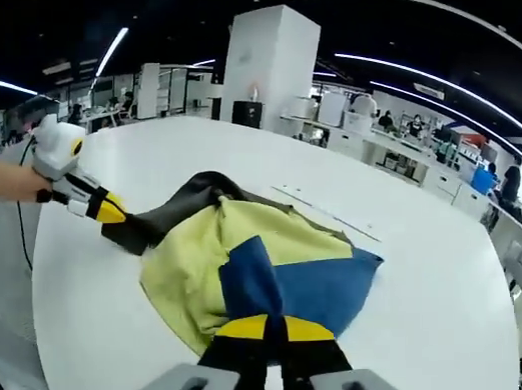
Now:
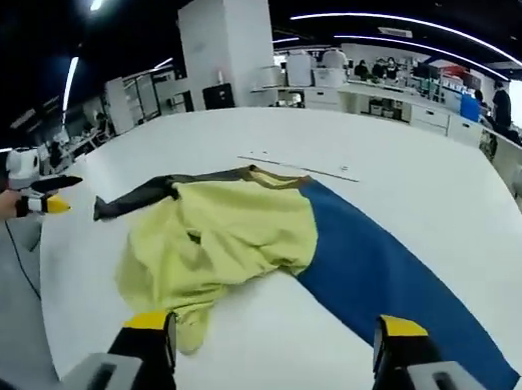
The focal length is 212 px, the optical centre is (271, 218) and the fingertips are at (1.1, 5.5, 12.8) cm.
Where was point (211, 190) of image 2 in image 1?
[253, 217]
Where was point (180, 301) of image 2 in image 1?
[217, 320]
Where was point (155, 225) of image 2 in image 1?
[195, 235]
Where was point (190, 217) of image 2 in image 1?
[233, 237]
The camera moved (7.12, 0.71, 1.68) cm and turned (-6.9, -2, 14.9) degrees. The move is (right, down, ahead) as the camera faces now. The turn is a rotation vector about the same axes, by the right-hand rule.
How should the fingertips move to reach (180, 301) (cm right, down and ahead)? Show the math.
In image 1: (217, 320)
Lens distortion: too large to triangulate
Depth ≈ 18.7 cm
Right of the camera ≈ -9.1 cm
Down from the camera ≈ 8.4 cm
Offset = (right, down, depth) - fingertips = (-9.1, 8.4, 18.7) - (1.1, 5.5, 12.8) = (-10.2, 2.9, 5.9) cm
Between the fingers? no
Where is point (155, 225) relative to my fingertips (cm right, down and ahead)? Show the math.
In image 1: (195, 235)
Lens distortion: too large to triangulate
Depth ≈ 27.7 cm
Right of the camera ≈ -17.0 cm
Down from the camera ≈ 1.1 cm
Offset = (right, down, depth) - fingertips = (-17.0, 1.1, 27.7) - (1.1, 5.5, 12.8) = (-18.1, -4.4, 14.9) cm
Between the fingers? no
